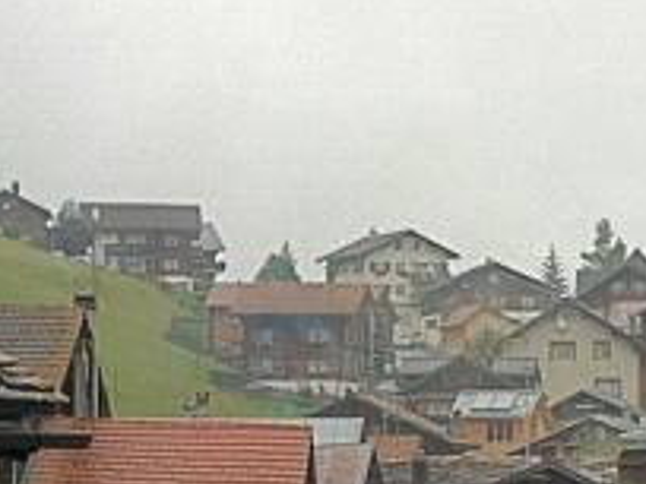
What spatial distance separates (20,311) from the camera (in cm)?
4283

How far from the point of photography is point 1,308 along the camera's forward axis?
140 ft

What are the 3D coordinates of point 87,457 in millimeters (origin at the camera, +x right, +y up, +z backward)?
(-3643, -3338, -44181)

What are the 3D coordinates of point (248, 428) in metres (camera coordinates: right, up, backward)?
(-1.16, -2.92, -44.43)

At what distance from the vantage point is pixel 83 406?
43.6m

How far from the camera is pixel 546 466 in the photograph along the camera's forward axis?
6114 cm

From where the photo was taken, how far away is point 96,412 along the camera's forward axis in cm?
4605

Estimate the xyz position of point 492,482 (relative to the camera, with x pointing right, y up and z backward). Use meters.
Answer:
(3.89, -5.55, -65.06)

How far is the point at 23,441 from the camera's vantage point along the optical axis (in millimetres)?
15181

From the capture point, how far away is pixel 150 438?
44.2 m

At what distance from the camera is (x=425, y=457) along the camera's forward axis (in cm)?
7831

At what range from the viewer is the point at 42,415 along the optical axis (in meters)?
15.4
